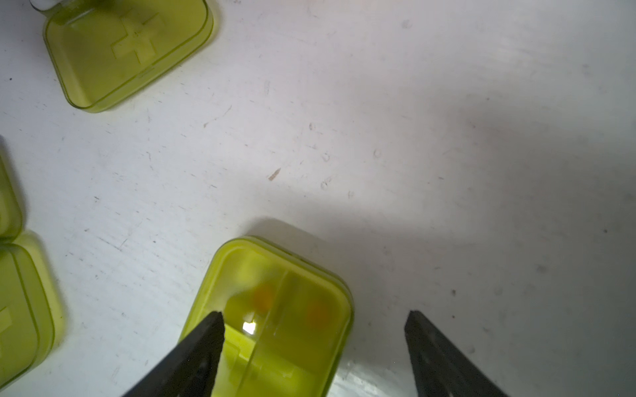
Q1. What's the camera's distance to the point at (470, 159)? Use centimeters. Reply in plain English.
A1. The point at (470, 159) lies at roughly 11 cm from the camera.

Q2. Which of the closed lime-green pillbox @ (275, 320) and the point at (129, 129) is at the greater distance from the camera? Reply in plain English.
A2. Looking at the closed lime-green pillbox @ (275, 320) and the point at (129, 129), the one further back is the point at (129, 129).

Q3. depth of the point at (255, 233)
Use centimeters. Reply in plain English.
A3. The camera depth at the point at (255, 233) is 12 cm.

Q4. What depth would a depth sensor at the camera report for the point at (340, 221)? Use centimeters. Reply in plain English.
A4. Along the camera's viewing axis, the point at (340, 221) is 12 cm out.

Q5. distance camera the point at (364, 61)
Use centimeters. Reply in plain English.
A5. Relative to the camera, the point at (364, 61) sits at a depth of 12 cm.

